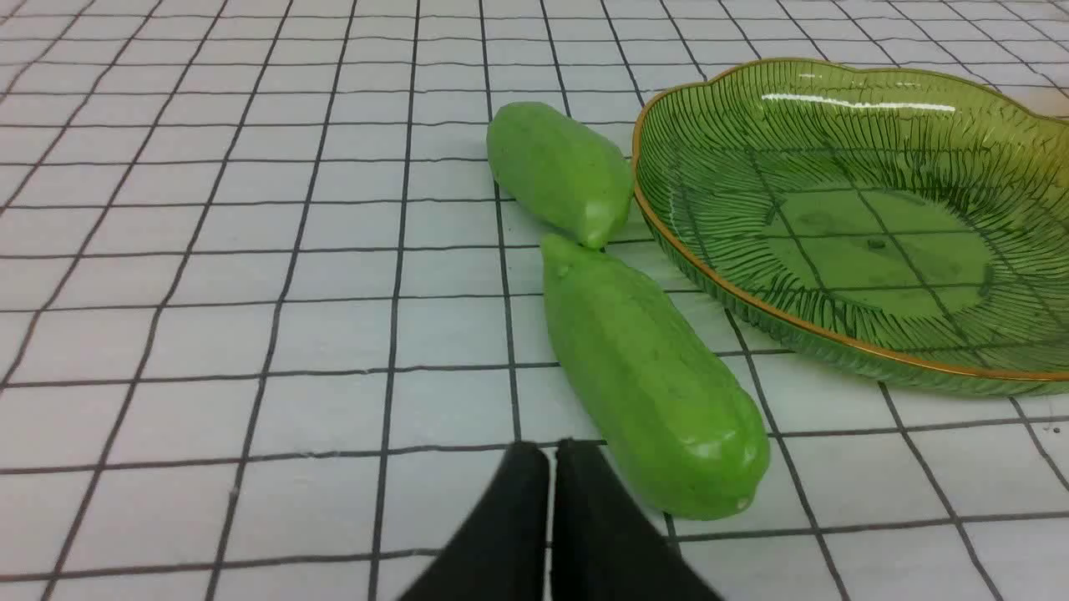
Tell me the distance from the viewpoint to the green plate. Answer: 40 centimeters
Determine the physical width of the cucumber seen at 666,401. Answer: 5 centimeters
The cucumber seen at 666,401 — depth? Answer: 23 centimeters
